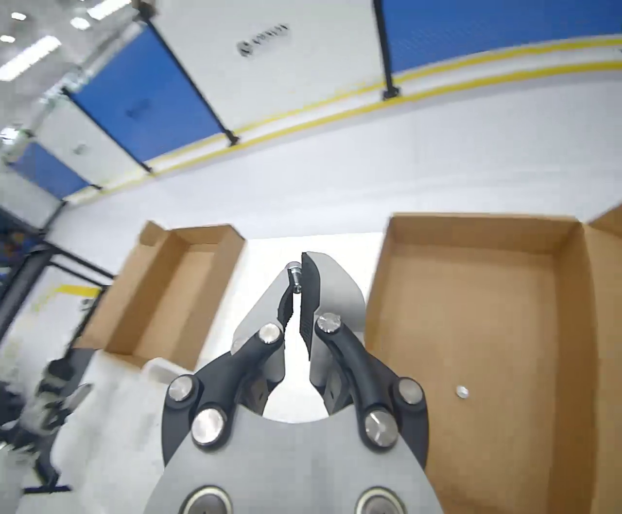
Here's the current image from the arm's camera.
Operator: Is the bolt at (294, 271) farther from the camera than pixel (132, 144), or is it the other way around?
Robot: pixel (132, 144)
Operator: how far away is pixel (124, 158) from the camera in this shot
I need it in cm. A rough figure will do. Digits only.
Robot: 294
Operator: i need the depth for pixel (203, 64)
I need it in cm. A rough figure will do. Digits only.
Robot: 171
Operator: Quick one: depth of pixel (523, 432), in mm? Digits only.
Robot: 221
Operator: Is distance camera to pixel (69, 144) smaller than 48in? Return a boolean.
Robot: False
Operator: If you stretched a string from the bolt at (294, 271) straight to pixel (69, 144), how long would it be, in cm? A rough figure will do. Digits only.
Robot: 435
